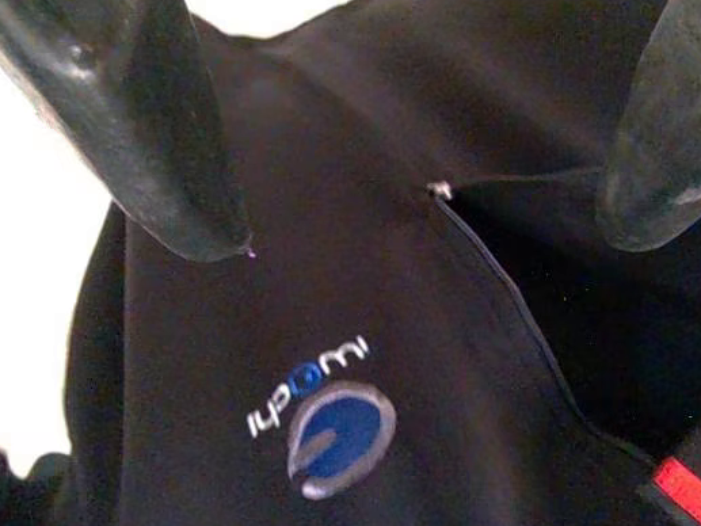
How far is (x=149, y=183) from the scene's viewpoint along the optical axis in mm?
70

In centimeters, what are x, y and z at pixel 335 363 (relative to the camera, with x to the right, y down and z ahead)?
(-0.6, 4.5, 23.8)

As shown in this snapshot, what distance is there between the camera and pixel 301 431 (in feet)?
0.72

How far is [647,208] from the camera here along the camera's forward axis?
8.6 centimetres

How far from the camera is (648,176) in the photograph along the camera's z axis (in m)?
0.08

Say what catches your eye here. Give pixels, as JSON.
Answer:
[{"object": "small blue logo", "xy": [332, 430]}]

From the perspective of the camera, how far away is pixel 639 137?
86 mm

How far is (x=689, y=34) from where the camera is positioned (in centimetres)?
7.1

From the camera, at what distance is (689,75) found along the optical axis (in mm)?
73

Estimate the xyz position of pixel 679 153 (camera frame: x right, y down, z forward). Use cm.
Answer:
(4.8, -1.6, 7.7)

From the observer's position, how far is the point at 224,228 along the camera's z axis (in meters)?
0.09
